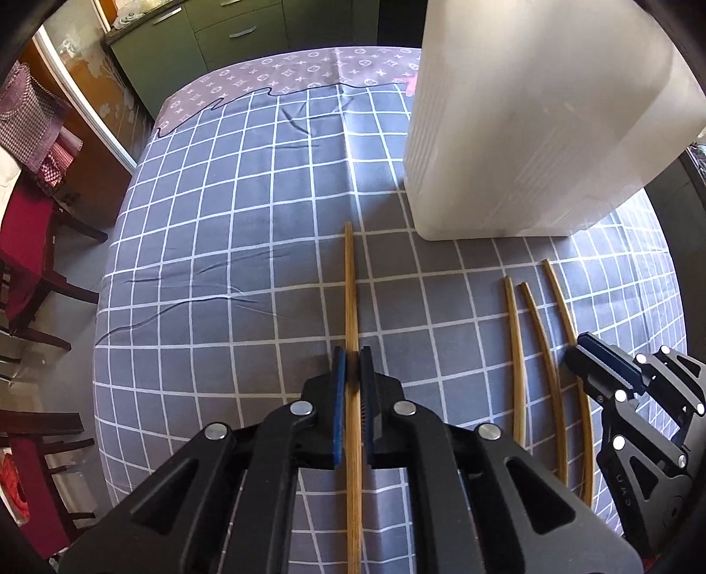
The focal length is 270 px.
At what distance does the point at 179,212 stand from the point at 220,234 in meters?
0.045

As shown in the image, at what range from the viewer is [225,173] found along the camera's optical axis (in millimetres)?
164

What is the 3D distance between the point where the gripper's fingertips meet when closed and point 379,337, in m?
0.018

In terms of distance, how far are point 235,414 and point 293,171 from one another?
0.489 ft

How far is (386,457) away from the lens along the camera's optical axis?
0.067 m

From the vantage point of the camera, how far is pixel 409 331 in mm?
133

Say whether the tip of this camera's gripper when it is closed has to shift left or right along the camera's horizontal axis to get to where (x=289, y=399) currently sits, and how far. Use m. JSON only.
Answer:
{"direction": "left", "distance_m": 0.030}

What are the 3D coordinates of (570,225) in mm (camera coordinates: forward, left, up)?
(128, -141, 41)

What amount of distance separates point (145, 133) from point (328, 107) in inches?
57.62

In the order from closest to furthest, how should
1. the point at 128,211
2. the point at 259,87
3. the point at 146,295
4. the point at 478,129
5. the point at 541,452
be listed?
the point at 478,129
the point at 541,452
the point at 146,295
the point at 128,211
the point at 259,87

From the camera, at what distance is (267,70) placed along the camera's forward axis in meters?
0.208

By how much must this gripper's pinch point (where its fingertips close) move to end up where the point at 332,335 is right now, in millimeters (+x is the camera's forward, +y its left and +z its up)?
(3, 9, 12)

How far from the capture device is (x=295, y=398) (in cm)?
12.5

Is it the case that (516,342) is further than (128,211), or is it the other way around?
(128,211)

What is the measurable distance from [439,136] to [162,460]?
0.717 ft

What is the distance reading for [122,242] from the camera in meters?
0.152

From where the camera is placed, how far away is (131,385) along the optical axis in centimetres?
12.3

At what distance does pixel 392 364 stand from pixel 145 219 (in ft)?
0.654

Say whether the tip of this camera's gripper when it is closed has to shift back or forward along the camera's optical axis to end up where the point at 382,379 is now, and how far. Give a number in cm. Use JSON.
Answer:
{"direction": "back", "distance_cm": 3.4}

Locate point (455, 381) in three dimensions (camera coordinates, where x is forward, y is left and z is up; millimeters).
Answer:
(126, -53, -47)

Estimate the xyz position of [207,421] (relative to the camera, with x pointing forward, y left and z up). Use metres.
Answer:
(0.120, 0.078, -0.072)

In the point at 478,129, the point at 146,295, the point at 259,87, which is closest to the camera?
the point at 478,129

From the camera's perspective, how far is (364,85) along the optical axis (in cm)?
19.2

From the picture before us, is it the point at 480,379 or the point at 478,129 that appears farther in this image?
the point at 480,379

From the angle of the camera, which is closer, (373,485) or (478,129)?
(478,129)

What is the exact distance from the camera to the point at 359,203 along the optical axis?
0.154 meters

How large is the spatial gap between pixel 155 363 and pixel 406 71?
32.1 centimetres
